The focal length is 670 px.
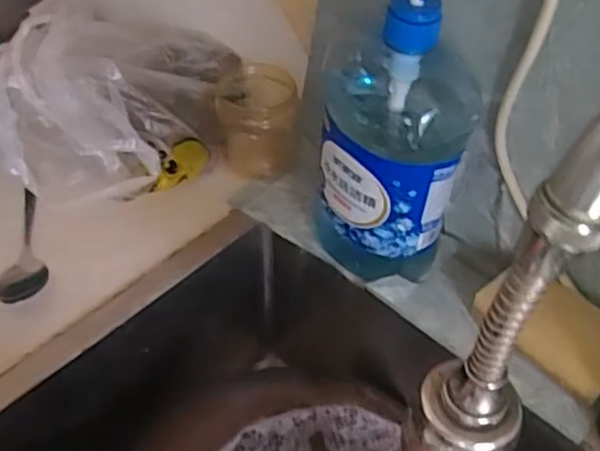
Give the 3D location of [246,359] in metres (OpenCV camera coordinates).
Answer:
(-0.049, 0.125, 0.631)

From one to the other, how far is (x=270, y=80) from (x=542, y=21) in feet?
0.942

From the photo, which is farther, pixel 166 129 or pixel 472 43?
pixel 166 129

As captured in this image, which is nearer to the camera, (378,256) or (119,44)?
(378,256)

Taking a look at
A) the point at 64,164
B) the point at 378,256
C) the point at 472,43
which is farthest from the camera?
the point at 64,164

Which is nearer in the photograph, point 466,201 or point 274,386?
point 466,201

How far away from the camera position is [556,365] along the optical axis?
47.2 centimetres

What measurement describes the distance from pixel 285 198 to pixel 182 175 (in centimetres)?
9.5

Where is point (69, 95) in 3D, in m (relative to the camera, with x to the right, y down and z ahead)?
(-0.180, -0.102, 0.541)

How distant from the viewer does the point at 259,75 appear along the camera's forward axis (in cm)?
63.5

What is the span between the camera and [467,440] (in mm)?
271

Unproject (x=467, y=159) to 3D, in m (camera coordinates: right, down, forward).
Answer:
(0.132, -0.052, 0.524)

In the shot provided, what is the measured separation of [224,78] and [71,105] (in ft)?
0.493

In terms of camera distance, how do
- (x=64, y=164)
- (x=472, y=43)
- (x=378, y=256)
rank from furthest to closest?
(x=64, y=164), (x=378, y=256), (x=472, y=43)

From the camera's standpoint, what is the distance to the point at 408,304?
56.6 centimetres

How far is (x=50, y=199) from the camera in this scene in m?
0.583

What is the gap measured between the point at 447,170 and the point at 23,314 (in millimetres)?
357

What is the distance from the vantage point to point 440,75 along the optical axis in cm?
46.7

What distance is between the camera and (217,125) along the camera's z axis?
0.651 metres

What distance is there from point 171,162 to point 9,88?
0.137m

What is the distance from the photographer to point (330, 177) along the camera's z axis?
51.6cm

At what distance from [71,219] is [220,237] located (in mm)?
127

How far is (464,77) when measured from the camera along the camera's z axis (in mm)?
466
